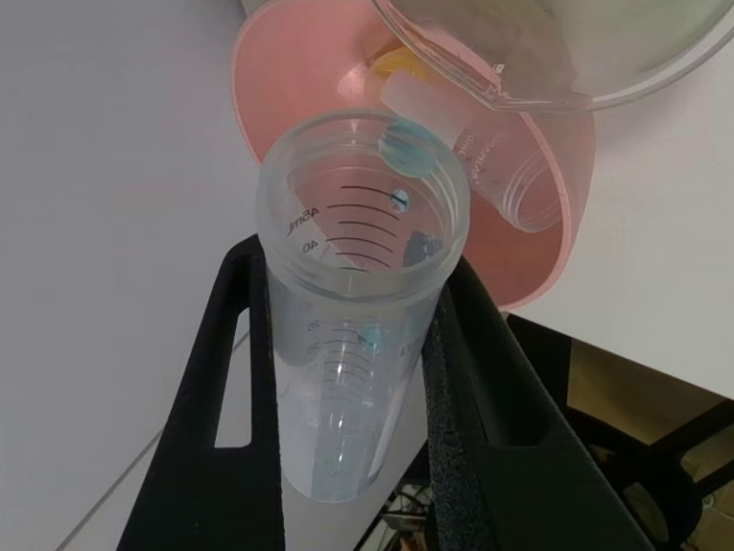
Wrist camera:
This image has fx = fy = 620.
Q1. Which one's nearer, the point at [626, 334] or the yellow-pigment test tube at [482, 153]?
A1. The yellow-pigment test tube at [482, 153].

